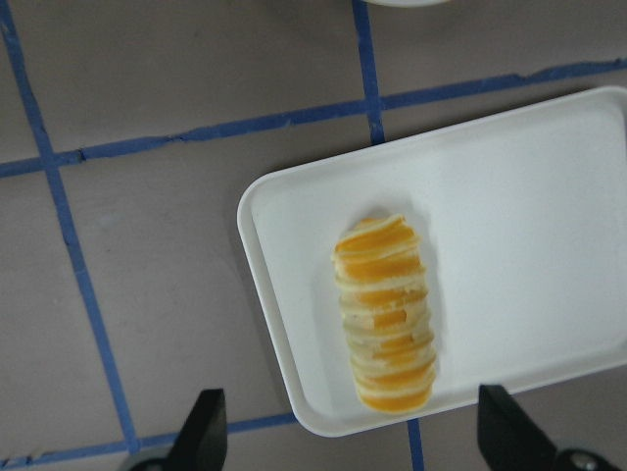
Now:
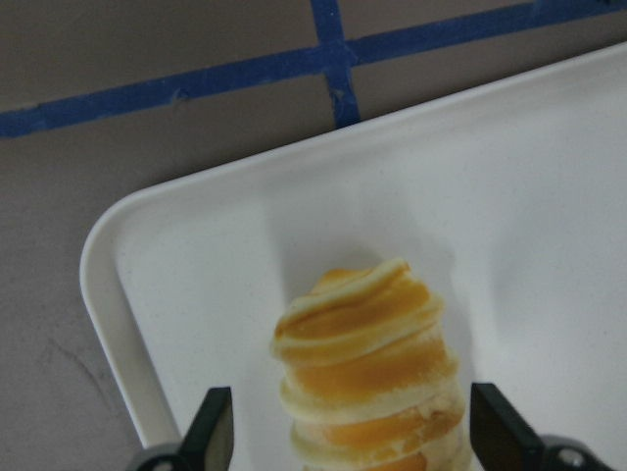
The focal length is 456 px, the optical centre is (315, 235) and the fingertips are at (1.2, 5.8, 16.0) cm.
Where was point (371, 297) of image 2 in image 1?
[384, 233]
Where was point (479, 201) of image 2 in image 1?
[445, 185]
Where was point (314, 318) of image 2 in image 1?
[356, 241]
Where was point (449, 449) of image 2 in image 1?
[418, 309]
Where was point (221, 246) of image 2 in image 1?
[307, 203]
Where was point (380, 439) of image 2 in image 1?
[384, 300]
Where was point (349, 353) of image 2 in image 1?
[372, 258]
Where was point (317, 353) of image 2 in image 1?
[357, 258]
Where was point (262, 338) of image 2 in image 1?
[325, 253]
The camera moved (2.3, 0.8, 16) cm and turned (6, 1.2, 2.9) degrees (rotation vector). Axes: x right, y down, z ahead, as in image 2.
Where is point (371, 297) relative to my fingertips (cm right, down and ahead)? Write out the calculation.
Match in image 1: (384, 233)
Lens distortion: small, but the point shifts too little to triangulate reliably
Depth by eye ≈ 15.7 cm
Right of the camera = (x - centre x) × depth / focal length = (371 - 315) × 15.7 / 456 = 1.9 cm
Down from the camera = (y - centre y) × depth / focal length = (297 - 235) × 15.7 / 456 = 2.1 cm
Offset = (right, down, depth) - fingertips = (1.9, 2.1, 15.7) - (1.2, 5.8, 16.0) = (0.7, -3.7, -0.3) cm
Is that point where the fingertips would close? no
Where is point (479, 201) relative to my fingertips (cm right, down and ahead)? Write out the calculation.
Match in image 1: (445, 185)
Lens distortion: small
Corrected for the turn = (445, 185) rotated by (-6, -1.2, -2.9) degrees = (432, 227)
Disparity in x = 432 - 479 = -47 px
Pixels from centre = 432 - 315 = 117 px
Depth = (focal length × move right - pixels from centre × move ahead) / disparity = (456 × 2.3 - 117 × 16) / (-47) = (1048.8 - 1872) / (-47) = -823.2 / (-47) = 17.5 cm
Right of the camera = (x - centre x) × depth / focal length = (479 - 315) × 17.5 / 456 = 6.3 cm
Down from the camera = (y - centre y) × depth / focal length = (201 - 235) × 17.5 / 456 = -1.3 cm
Offset = (right, down, depth) - fingertips = (6.3, -1.3, 17.5) - (1.2, 5.8, 16.0) = (5.1, -7.1, 1.5) cm
Is that point where the fingertips would close? no
